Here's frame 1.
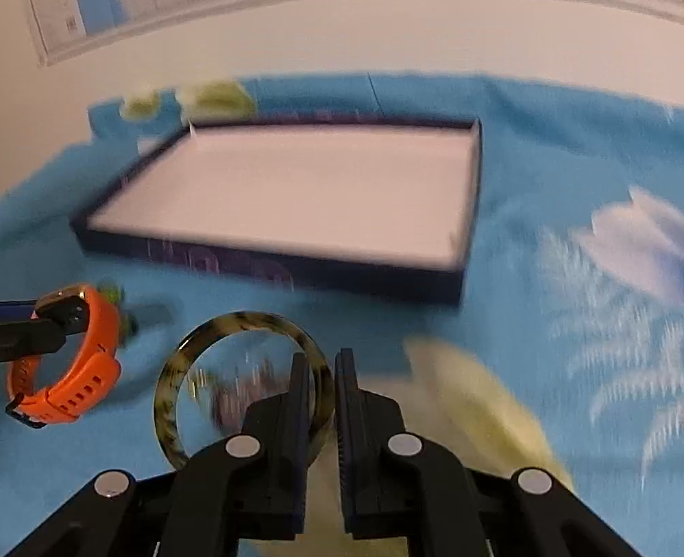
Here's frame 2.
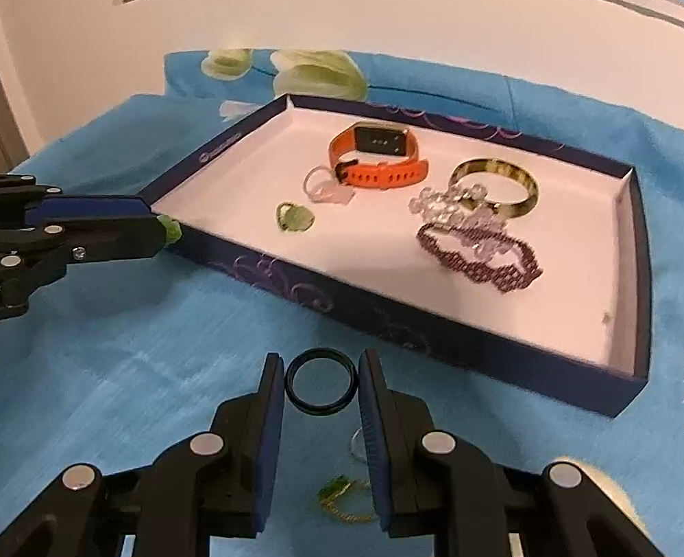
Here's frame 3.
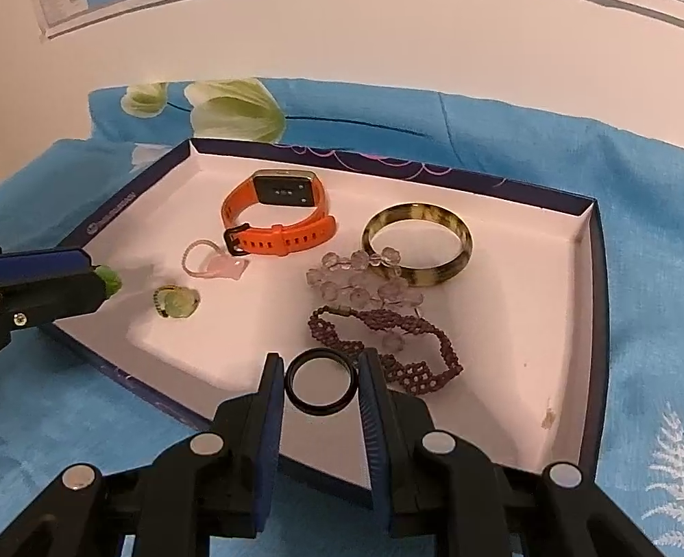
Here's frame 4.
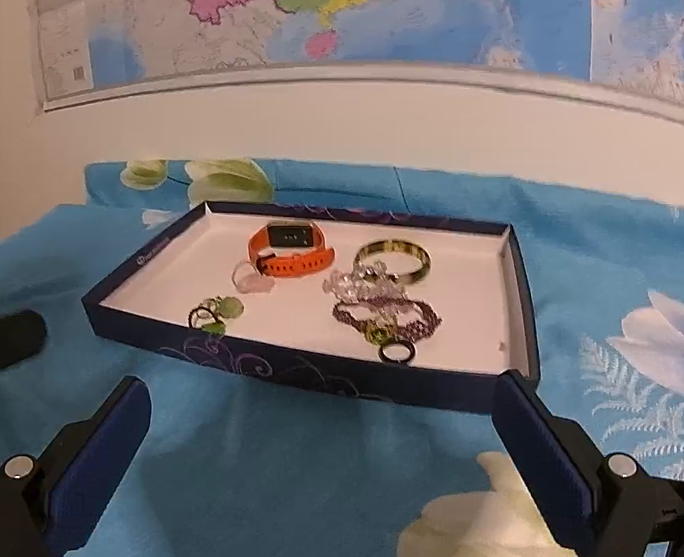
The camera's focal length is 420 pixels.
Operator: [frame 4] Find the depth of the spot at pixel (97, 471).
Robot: about 7.1 cm
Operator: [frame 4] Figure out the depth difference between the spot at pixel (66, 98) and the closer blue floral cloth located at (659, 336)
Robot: about 26.7 cm
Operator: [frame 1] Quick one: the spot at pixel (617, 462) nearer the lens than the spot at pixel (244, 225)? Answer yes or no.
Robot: yes
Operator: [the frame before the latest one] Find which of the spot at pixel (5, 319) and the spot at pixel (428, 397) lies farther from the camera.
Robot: the spot at pixel (428, 397)
